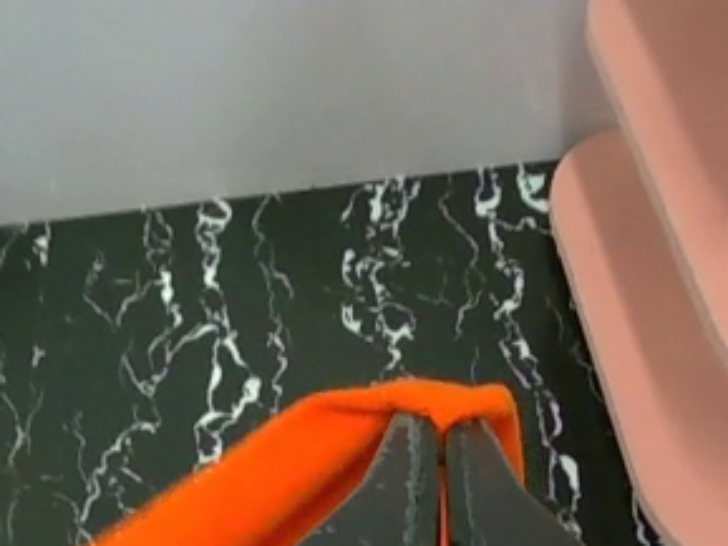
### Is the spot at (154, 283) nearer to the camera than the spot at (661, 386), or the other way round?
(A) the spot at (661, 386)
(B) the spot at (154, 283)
A

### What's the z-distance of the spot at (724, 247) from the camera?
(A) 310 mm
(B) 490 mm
B

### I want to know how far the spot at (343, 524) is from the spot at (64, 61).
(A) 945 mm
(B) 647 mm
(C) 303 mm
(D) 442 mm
B

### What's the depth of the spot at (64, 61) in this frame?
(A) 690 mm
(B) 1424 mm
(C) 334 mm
A

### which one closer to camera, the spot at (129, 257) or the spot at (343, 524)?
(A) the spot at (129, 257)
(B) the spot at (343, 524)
B

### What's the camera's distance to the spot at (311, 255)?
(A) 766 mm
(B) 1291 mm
A

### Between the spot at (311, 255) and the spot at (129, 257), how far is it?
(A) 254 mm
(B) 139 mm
B

